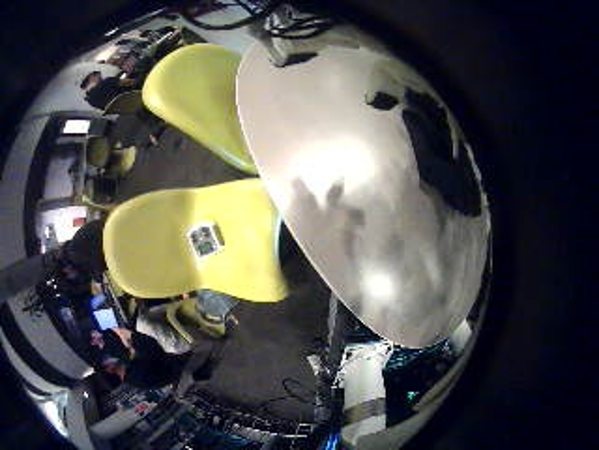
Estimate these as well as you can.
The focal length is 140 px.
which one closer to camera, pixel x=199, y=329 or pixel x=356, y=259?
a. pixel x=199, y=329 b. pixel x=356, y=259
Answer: b
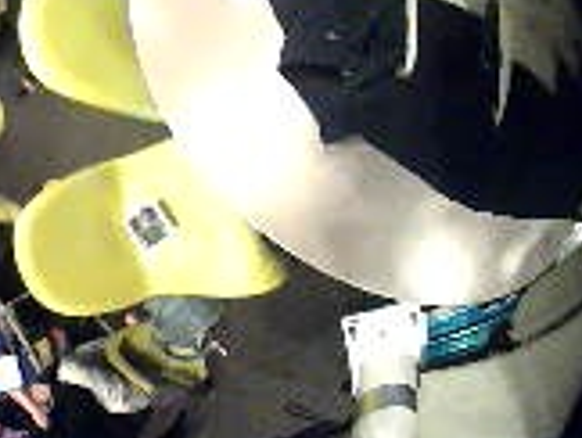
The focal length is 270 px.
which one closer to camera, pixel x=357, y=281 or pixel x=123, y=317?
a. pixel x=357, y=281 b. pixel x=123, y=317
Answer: a
